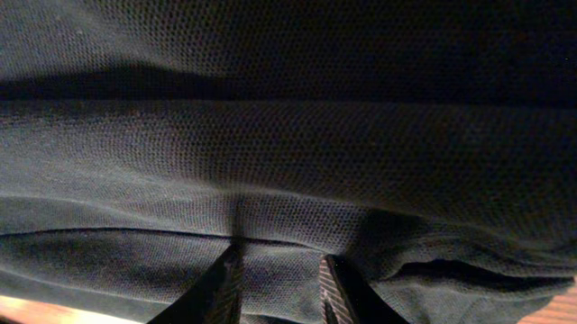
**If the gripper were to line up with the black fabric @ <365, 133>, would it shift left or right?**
right

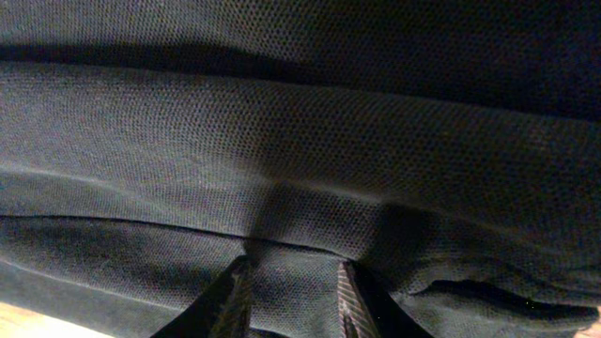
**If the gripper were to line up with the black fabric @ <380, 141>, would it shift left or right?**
right

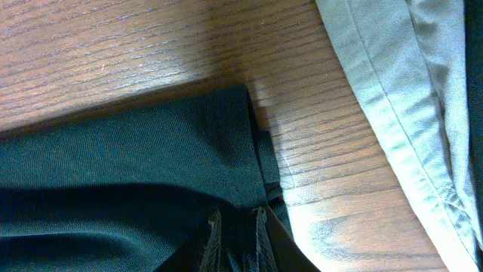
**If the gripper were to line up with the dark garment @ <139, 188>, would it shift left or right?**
left

